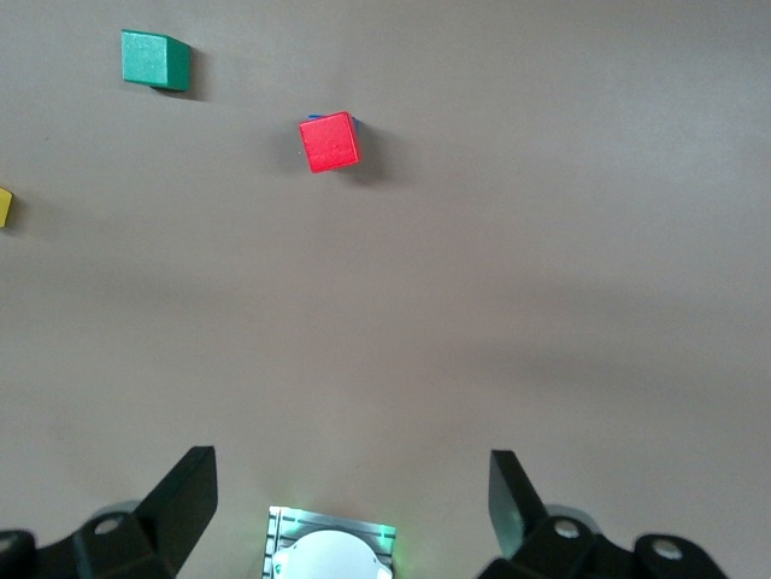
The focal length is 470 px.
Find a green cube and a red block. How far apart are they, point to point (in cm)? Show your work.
Green cube: pixel (157, 60), depth ≈ 48.2 cm
Red block: pixel (330, 141), depth ≈ 45.7 cm
Offset in the image plane ≈ 20.7 cm
Depth offset = 48.2 - 45.7 = 2.5 cm
Total distance = √(offset in the image plane² + depth offset²) = √(20.7² + 2.5²) = 20.9 cm
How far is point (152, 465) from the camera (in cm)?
69.6
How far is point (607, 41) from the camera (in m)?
0.505
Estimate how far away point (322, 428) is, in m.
0.665
